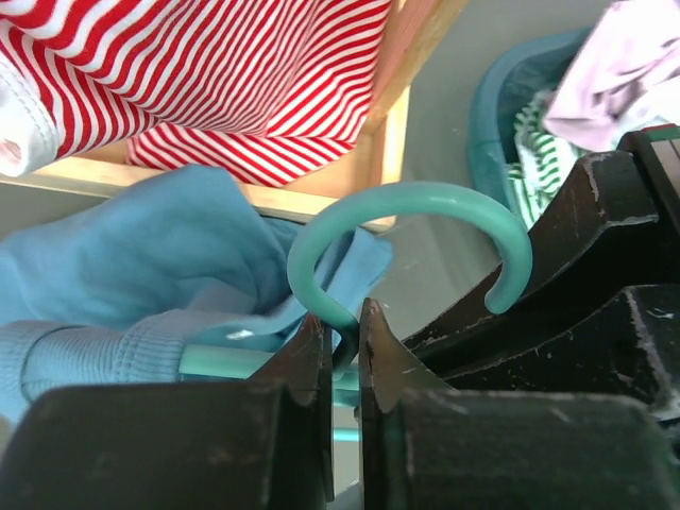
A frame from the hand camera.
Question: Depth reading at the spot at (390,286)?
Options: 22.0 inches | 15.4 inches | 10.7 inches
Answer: 15.4 inches

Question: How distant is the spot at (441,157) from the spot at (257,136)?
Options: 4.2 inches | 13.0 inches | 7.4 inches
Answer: 7.4 inches

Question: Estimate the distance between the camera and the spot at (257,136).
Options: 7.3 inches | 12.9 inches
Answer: 12.9 inches

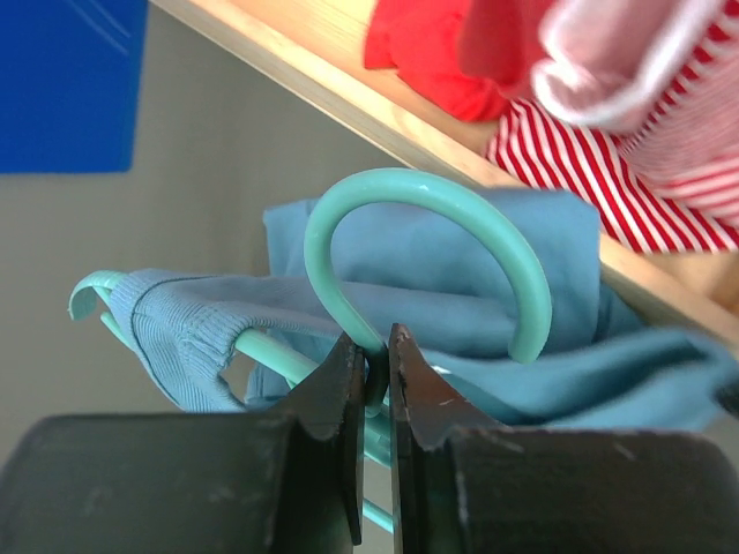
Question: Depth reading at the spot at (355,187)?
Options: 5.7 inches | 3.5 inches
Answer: 3.5 inches

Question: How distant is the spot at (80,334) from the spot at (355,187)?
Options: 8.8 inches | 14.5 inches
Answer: 14.5 inches

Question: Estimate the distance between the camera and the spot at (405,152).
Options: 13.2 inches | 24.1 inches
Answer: 13.2 inches

